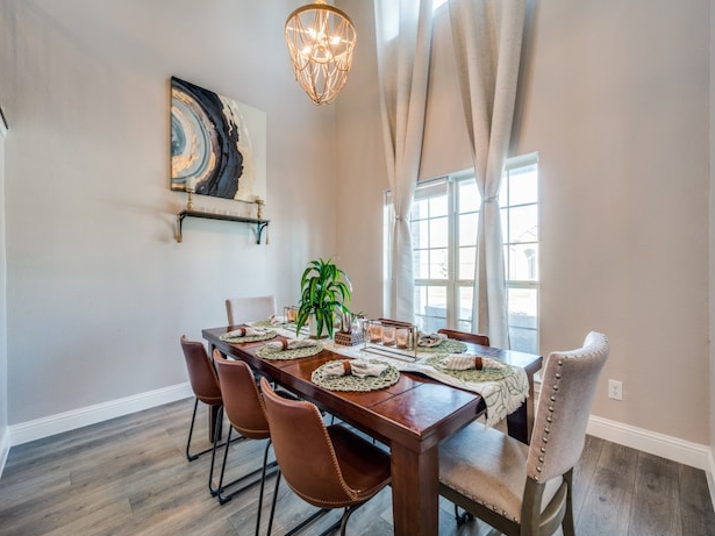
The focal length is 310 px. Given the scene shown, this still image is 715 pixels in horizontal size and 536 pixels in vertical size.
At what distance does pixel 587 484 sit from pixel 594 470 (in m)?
0.17

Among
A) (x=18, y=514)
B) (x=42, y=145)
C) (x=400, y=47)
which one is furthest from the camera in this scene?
(x=400, y=47)

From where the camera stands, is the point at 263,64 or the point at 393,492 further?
the point at 263,64

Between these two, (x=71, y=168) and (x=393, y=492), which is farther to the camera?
(x=71, y=168)

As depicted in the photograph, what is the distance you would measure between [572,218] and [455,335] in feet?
4.19

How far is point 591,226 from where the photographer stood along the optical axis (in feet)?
7.24

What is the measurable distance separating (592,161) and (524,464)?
210 centimetres

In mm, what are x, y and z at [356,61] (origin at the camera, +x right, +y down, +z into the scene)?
(-13, -2631, 3982)

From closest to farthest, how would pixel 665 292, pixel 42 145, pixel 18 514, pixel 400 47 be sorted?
pixel 18 514, pixel 665 292, pixel 42 145, pixel 400 47

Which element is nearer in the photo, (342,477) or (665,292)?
(342,477)

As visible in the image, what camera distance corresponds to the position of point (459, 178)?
10.1ft

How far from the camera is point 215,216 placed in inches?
119

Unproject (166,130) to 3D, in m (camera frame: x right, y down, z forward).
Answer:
(-1.74, -1.25, 2.86)

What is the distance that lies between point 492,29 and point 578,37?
2.22ft

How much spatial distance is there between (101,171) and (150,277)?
3.05ft

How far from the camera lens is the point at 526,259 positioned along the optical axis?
2641mm

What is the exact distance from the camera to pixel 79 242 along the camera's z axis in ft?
8.02

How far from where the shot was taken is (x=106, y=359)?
8.39 ft

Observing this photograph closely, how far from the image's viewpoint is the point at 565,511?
116cm

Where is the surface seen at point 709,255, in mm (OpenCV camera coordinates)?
(2039, -73, 1786)

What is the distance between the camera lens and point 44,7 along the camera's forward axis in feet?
7.72

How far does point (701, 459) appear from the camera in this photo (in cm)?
180

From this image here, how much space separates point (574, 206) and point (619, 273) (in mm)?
553
